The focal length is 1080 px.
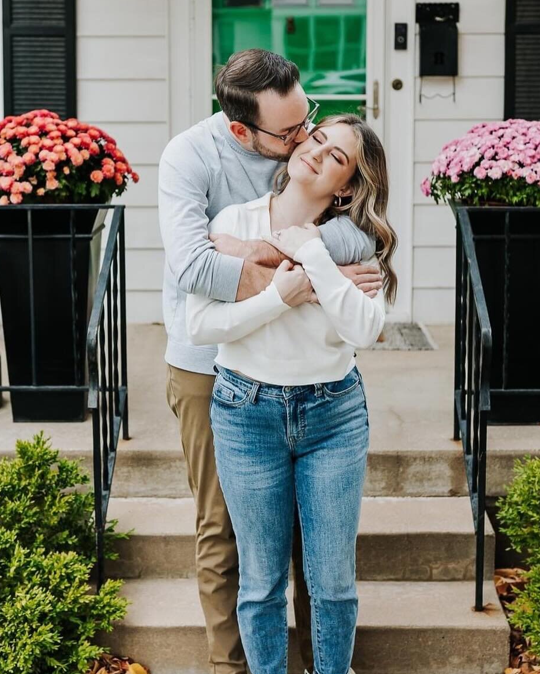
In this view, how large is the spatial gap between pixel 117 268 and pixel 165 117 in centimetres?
191

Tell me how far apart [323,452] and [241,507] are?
232mm

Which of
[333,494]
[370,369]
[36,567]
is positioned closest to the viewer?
[333,494]

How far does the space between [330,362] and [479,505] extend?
1.00m

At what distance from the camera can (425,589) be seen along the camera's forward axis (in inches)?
130

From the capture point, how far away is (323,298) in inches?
91.7

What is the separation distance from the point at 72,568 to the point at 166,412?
1.13m

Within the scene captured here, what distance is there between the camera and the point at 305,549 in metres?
2.60

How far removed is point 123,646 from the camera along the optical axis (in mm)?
3127

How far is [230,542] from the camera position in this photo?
276 centimetres

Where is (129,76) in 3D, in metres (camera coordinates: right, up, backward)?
(-0.71, 1.32, -5.41)

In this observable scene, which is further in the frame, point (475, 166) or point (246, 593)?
point (475, 166)

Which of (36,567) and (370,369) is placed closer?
(36,567)

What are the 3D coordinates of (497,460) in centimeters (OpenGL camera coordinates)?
(76, -41, -364)

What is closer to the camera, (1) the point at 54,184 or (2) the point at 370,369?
(1) the point at 54,184

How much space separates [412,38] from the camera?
209 inches

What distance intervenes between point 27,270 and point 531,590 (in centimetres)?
204

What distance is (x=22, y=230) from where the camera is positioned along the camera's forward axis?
3877mm

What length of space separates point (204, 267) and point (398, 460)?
152 cm

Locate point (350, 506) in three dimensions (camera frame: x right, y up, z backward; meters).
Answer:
(0.19, -0.39, -2.54)

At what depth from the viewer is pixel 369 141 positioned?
2.39 m

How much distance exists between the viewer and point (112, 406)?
3468 millimetres

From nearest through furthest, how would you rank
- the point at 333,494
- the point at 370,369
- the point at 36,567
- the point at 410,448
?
1. the point at 333,494
2. the point at 36,567
3. the point at 410,448
4. the point at 370,369
